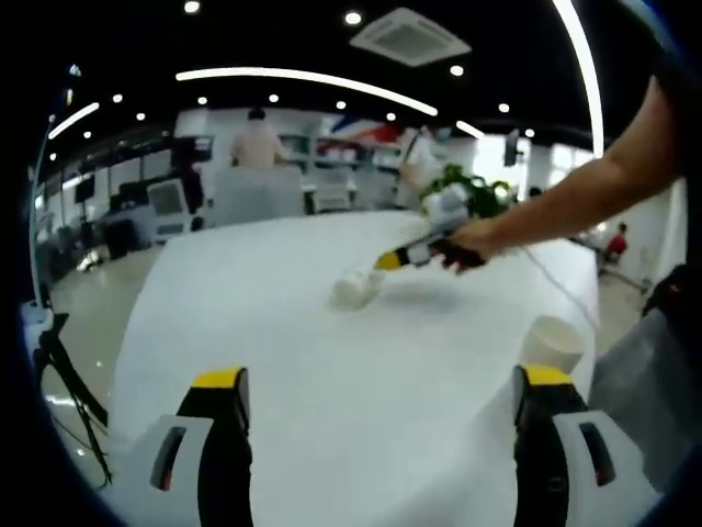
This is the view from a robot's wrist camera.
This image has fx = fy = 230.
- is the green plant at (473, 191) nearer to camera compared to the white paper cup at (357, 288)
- no
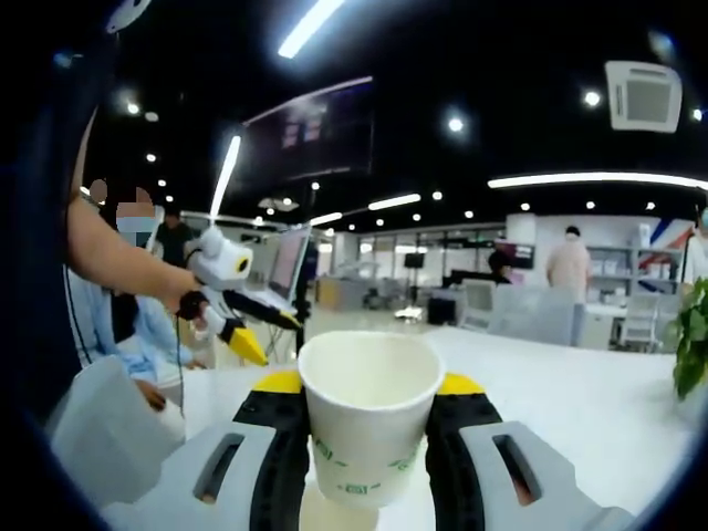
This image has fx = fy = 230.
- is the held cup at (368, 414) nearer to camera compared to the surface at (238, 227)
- yes
